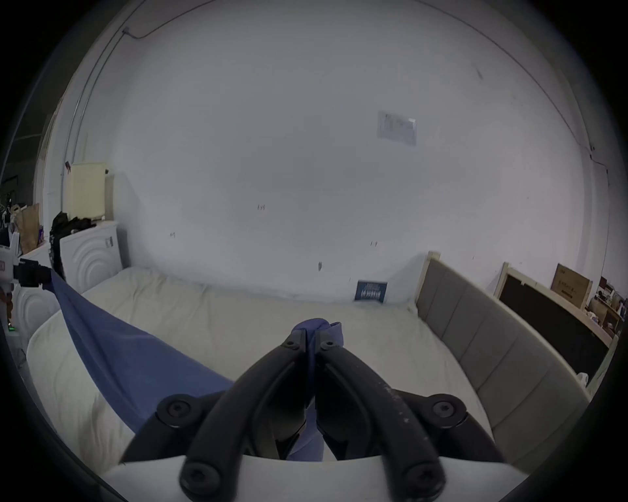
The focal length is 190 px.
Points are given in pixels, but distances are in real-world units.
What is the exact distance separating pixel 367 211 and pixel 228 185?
761 mm

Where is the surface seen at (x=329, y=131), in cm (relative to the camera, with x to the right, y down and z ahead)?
(7.9, -61.0, 81.2)

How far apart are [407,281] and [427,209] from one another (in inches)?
17.12

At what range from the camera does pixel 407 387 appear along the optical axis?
1.453ft

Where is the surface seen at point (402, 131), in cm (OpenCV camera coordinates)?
(46.9, -64.1, 78.4)

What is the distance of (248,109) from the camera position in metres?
0.784

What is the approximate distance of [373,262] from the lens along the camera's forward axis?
98.7 cm

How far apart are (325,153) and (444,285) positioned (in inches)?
33.49

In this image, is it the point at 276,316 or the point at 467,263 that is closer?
the point at 276,316

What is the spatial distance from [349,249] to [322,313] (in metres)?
0.359

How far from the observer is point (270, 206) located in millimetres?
931

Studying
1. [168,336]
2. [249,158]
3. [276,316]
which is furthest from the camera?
[249,158]

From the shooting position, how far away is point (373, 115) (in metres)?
0.772

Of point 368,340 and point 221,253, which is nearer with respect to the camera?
point 368,340

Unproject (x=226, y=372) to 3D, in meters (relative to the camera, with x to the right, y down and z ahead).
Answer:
(-0.275, 0.380, 0.463)

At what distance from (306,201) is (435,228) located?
74.4 cm

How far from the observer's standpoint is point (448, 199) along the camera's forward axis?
34.09 inches

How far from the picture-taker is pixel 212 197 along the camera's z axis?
0.928 m

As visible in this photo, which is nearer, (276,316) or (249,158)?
(276,316)

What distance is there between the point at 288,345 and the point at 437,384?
0.669 meters

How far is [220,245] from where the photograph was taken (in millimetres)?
999

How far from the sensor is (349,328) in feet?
2.507

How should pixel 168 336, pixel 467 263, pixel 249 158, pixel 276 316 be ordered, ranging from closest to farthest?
pixel 168 336 → pixel 276 316 → pixel 249 158 → pixel 467 263
